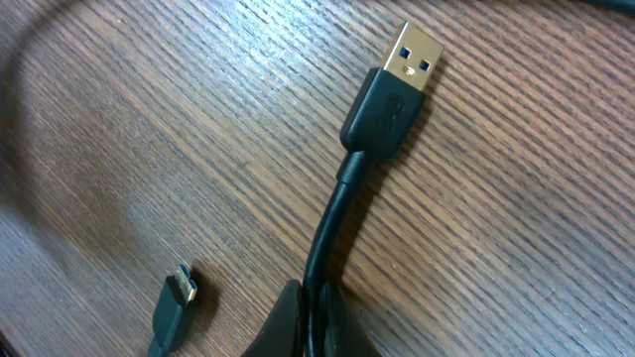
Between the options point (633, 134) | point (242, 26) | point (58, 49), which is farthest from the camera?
point (58, 49)

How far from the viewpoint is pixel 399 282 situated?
0.302ft

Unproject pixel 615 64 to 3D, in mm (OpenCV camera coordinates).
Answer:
(69, -26, 73)

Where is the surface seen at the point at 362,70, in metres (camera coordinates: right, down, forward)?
(0.013, -0.029, 0.088)

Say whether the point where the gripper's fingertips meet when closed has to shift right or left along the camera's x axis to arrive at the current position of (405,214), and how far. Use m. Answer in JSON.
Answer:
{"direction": "right", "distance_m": 0.025}

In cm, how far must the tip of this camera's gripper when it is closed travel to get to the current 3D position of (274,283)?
1.5

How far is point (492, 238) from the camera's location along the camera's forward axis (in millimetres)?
84

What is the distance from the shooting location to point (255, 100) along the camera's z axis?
0.098 m

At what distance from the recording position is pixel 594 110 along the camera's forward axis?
75 millimetres

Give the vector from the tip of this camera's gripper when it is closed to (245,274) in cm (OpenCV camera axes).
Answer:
(-2.2, -0.3, 1.1)

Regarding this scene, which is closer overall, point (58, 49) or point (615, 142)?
point (615, 142)

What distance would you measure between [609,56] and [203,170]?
11.1 cm

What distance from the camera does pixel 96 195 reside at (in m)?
0.119

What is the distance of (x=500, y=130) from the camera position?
0.080m

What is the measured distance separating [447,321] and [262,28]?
0.100m

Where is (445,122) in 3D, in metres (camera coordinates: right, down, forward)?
(0.034, -0.014, 0.084)

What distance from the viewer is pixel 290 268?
101 mm

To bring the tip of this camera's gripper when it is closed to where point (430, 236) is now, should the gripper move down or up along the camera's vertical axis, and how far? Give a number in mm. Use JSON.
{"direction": "up", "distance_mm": 19}

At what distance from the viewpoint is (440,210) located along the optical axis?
8.7cm

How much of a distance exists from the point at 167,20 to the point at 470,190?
0.105 m

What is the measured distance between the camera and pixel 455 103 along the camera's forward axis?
0.271 feet

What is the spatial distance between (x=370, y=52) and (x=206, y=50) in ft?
0.166

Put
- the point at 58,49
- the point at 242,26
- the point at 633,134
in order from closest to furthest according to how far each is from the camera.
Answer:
the point at 633,134
the point at 242,26
the point at 58,49

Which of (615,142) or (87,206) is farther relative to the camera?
(87,206)

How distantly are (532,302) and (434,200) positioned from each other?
0.036m

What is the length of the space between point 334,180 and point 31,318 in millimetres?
149

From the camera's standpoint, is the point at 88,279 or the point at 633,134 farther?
the point at 88,279
